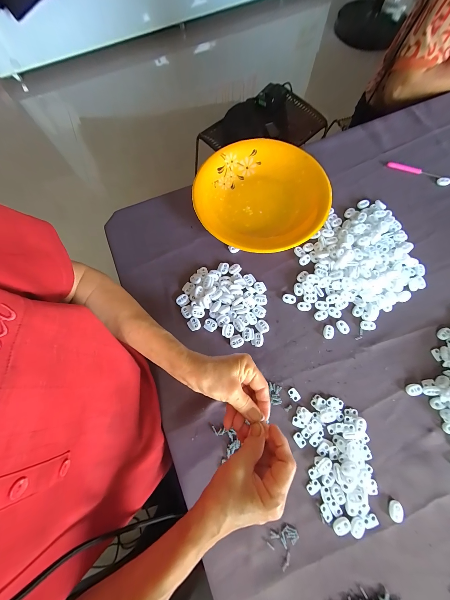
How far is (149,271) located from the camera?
0.394m

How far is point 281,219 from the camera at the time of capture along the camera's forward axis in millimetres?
408

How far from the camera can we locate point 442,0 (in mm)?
451

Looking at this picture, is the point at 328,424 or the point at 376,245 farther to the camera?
the point at 376,245

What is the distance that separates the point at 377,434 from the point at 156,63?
2.503 meters

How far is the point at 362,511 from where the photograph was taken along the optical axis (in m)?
0.288

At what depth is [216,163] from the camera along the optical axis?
429mm

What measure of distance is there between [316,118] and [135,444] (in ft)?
3.343

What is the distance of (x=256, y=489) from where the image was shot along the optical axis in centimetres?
21.3

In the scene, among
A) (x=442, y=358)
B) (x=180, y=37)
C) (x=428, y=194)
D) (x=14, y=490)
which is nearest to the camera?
(x=14, y=490)

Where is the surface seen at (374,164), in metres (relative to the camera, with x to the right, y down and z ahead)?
(0.314, -0.285, 0.458)

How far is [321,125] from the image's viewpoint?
2.409 feet

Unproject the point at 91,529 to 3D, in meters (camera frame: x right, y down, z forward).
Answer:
(-0.149, 0.255, 0.243)

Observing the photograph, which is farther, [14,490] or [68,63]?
[68,63]

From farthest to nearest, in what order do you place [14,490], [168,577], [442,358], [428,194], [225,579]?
1. [428,194]
2. [442,358]
3. [225,579]
4. [168,577]
5. [14,490]

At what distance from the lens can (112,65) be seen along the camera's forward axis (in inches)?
61.10

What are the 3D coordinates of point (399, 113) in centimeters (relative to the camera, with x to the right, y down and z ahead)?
(39.6, -42.4, 49.7)

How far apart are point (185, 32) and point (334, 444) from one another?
2.608 meters

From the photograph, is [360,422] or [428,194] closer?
[360,422]

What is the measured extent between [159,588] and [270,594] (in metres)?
0.166

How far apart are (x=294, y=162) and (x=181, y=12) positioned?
2491 mm

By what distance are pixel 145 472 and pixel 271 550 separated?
0.622 ft

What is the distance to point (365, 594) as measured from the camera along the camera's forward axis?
266mm
